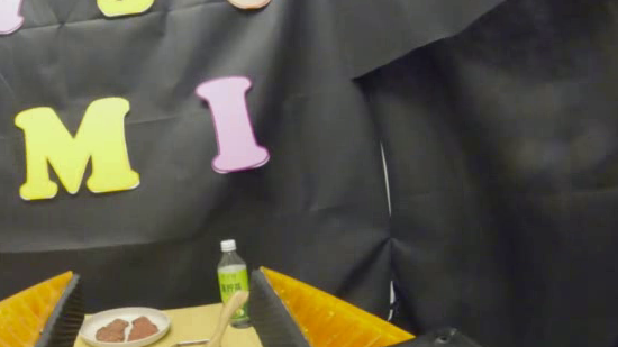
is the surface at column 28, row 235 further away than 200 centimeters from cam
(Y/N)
N
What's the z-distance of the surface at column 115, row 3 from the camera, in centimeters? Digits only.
93.8
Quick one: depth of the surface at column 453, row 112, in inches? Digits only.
35.5
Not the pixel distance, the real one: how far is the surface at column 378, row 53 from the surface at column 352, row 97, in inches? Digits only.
7.3
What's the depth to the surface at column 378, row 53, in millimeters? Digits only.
1043
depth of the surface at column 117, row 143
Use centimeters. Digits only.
91.9
